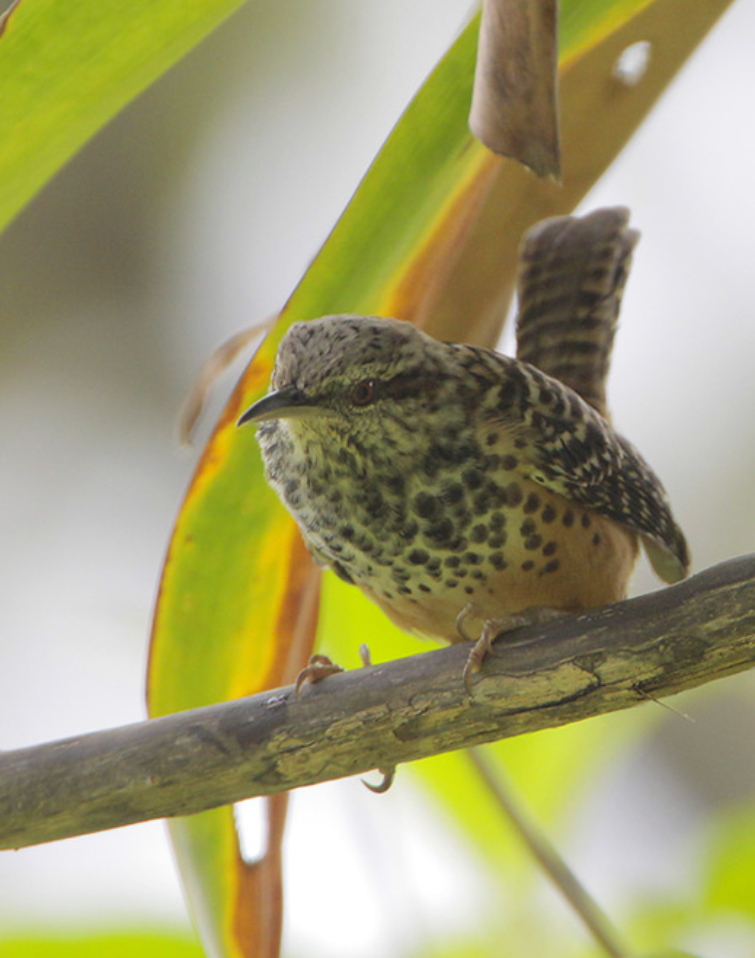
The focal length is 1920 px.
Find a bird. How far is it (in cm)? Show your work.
Pixel: (474, 451)
Endpoints: (300, 525), (601, 399)
Size in pixels = sqrt((601 - 300)^2 + (525 - 399)^2) = 326 px
Actual size: about 9.0 cm
Depth = focal length * actual size / size in pixels = 1920 * 9.0 / 326 = 53.0 cm
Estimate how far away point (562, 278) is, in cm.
59.7
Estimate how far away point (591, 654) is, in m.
0.448
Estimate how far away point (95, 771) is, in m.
0.455
